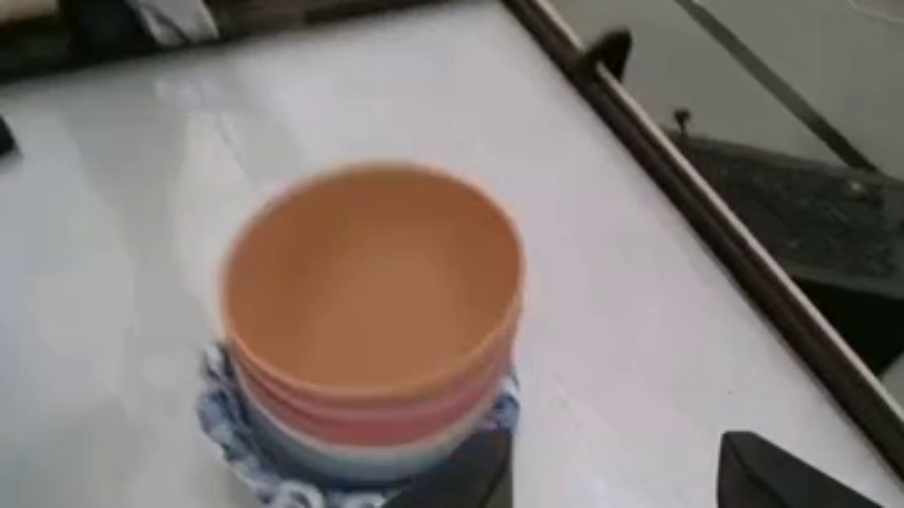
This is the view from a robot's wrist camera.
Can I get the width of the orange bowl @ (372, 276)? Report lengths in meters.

0.145 meters.

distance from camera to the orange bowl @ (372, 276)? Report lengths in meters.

0.446 meters.

